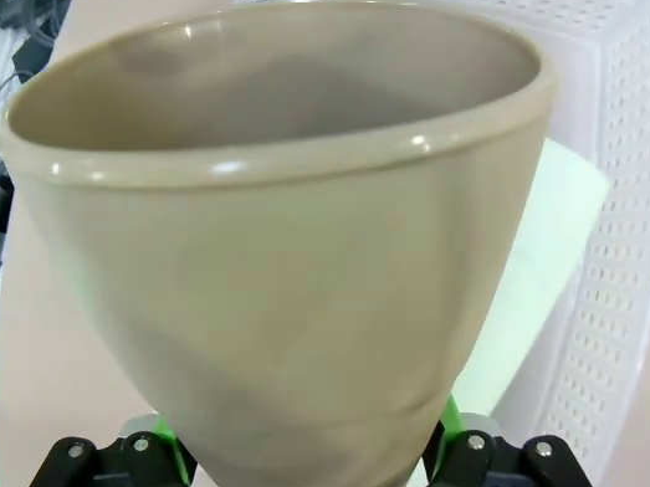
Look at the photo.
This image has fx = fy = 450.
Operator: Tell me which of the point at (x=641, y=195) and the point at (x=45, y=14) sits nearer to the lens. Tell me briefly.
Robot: The point at (x=641, y=195) is closer to the camera.
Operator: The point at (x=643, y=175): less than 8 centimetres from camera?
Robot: No
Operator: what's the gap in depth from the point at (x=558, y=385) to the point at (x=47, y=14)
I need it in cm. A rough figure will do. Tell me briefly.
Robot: The gap is 24 centimetres.
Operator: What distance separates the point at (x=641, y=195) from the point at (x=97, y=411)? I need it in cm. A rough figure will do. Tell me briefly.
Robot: Straight line: 36 centimetres.
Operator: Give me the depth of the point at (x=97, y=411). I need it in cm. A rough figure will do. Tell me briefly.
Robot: I'd say 28 centimetres.
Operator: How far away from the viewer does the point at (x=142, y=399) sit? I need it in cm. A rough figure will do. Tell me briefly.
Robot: Roughly 28 centimetres from the viewpoint.
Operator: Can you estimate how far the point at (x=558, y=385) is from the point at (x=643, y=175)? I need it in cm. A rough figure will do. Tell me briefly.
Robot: I'd say 13 centimetres.
